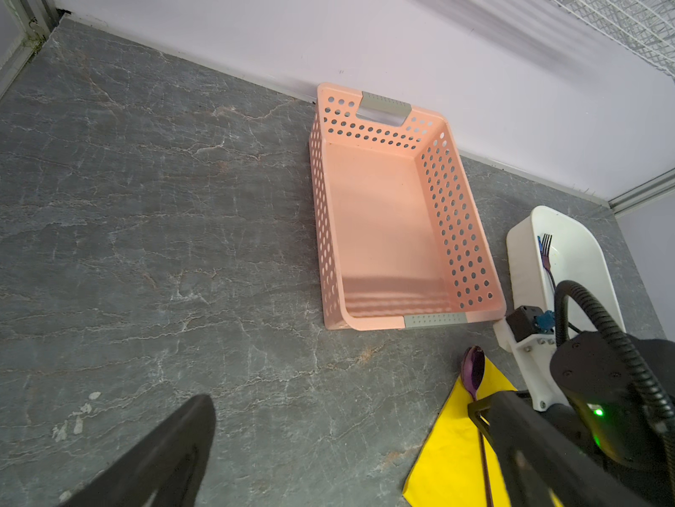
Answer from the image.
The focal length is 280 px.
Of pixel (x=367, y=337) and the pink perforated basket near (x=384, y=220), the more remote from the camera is the pink perforated basket near (x=384, y=220).
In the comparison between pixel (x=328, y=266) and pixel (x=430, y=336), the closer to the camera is pixel (x=328, y=266).
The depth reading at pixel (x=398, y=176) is 46.0 cm.
